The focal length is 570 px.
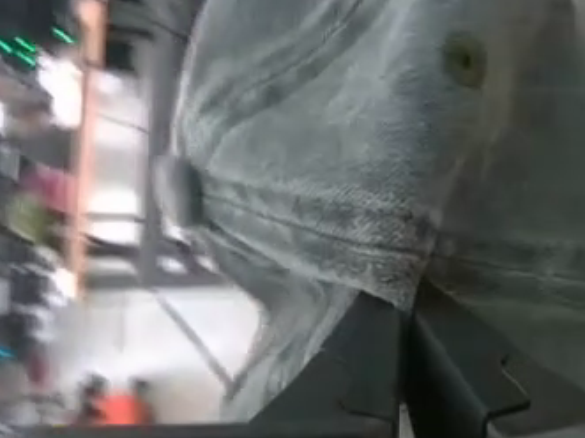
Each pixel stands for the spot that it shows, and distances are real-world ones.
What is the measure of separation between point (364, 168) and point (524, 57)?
41 millimetres

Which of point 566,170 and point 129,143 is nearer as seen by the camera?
point 566,170

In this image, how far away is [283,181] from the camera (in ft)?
0.35

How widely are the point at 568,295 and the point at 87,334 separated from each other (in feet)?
12.30

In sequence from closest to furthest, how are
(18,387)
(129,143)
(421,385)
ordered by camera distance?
(421,385)
(129,143)
(18,387)

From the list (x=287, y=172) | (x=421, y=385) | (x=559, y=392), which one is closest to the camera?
(x=559, y=392)

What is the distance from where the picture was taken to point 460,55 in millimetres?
96

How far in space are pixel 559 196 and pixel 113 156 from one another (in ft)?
9.87

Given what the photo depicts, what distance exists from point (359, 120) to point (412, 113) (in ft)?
0.03

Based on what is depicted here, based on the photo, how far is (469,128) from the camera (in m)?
0.10

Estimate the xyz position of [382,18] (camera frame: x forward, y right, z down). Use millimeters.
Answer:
(103, 17, -37)

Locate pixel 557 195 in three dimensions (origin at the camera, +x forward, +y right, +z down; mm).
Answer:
(112, 54, -5)

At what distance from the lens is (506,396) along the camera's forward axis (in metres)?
0.06

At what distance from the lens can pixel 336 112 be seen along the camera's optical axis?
105 millimetres

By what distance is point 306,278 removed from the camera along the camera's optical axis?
111 mm

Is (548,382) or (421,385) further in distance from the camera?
(421,385)

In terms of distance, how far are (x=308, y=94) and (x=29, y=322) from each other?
12.414 ft

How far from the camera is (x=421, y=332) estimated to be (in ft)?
0.27

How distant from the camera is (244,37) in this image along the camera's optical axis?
0.392 feet

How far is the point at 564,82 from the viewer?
113 mm

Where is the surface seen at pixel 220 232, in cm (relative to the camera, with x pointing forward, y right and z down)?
(12.5, -1.5, 0.3)

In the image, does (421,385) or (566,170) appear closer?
(421,385)

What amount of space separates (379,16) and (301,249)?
46mm
